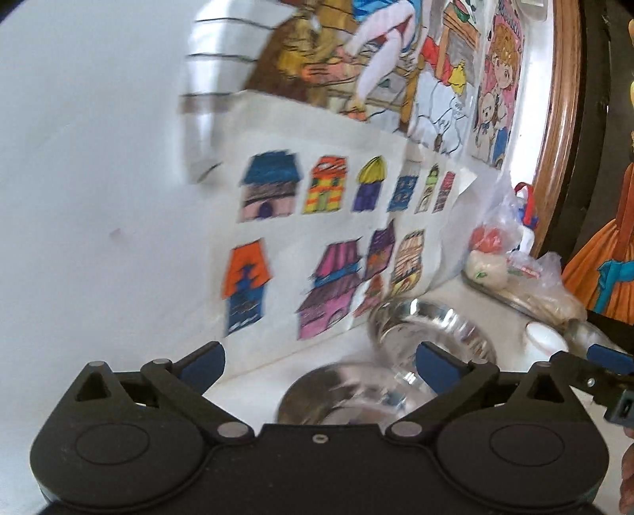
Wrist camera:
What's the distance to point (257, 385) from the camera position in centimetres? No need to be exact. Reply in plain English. The camera is 26 centimetres from point (257, 385).
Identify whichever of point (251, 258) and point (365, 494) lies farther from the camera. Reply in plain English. Point (251, 258), by depth.
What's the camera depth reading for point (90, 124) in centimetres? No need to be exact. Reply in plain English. That's 10 centimetres.
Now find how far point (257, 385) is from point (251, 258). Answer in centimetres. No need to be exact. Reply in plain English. About 12 centimetres.
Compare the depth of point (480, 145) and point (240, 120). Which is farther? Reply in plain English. The more distant is point (480, 145).
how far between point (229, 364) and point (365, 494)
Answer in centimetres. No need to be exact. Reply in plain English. Roughly 23 centimetres in a straight line.
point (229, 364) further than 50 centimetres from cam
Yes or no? no
